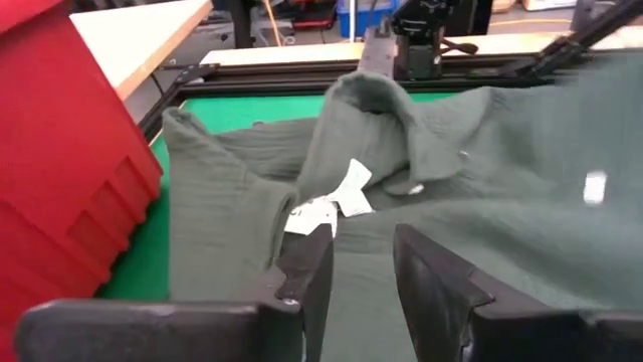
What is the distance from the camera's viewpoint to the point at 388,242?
228mm

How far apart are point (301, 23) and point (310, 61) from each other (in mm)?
2373

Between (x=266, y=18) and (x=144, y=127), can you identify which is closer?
(x=144, y=127)

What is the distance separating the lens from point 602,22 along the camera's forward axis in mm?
353

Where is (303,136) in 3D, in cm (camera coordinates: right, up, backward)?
(-1.7, 4.1, -27.7)

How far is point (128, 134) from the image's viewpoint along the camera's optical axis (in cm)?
29.4

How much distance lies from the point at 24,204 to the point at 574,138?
0.41 meters

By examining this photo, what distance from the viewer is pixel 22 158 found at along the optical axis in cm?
20.1

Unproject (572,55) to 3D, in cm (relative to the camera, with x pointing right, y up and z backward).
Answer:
(29.0, 15.0, -37.6)

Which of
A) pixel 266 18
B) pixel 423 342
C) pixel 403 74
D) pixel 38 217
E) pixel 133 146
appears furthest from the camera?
pixel 266 18

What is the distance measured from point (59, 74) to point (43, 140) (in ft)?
0.15

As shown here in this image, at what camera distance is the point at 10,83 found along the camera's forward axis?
191mm

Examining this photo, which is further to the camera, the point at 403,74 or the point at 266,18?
the point at 266,18

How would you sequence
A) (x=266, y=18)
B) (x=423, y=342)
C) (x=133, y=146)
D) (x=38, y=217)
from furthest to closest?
(x=266, y=18), (x=133, y=146), (x=38, y=217), (x=423, y=342)

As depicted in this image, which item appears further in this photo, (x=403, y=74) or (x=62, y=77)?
(x=403, y=74)

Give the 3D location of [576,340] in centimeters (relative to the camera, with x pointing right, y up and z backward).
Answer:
(2.8, -1.7, -3.5)

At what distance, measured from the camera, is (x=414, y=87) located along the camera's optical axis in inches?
17.05

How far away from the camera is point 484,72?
42.4 cm

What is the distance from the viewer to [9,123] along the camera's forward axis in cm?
19.2

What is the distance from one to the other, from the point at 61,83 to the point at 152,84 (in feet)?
1.29

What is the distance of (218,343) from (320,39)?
2.68 meters

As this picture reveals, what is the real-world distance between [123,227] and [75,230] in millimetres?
51

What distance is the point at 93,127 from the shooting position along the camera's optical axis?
0.833 ft
